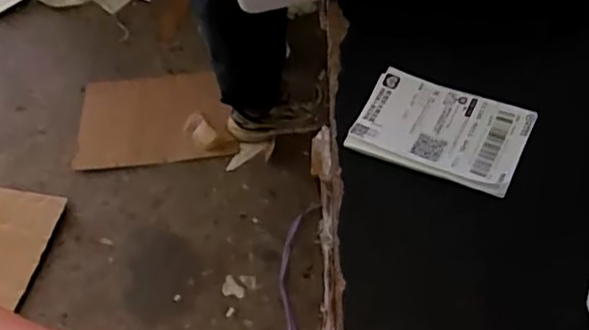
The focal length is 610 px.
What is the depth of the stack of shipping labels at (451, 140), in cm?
48.5
